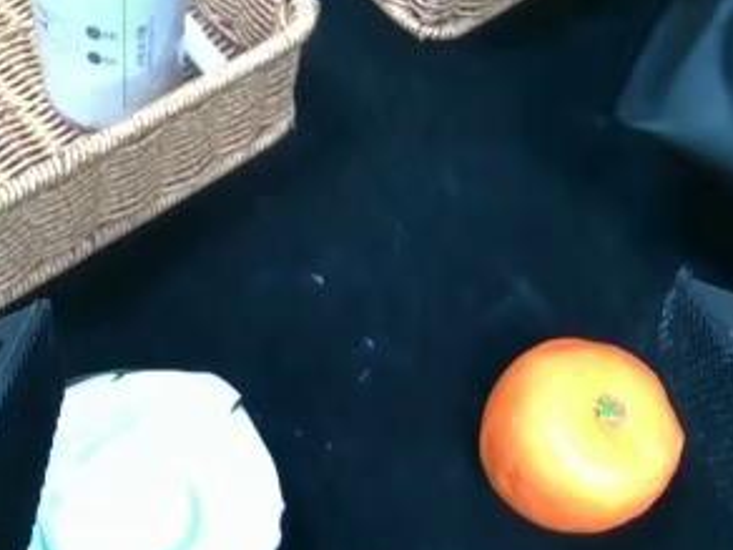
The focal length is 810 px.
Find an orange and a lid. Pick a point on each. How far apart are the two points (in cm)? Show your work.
Orange: at (583, 433), depth ≈ 29.5 cm
Lid: at (151, 518), depth ≈ 28.1 cm
Difference in the image plane ≈ 15.7 cm
Depth difference = 29.5 − 28.1 = 1.4 cm
Total distance = √(difference in the image plane² + depth difference²) = √(15.7² + 1.4²) = 15.8 cm
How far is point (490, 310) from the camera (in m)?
0.369
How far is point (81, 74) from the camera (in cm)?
33.6
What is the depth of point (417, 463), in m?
0.331
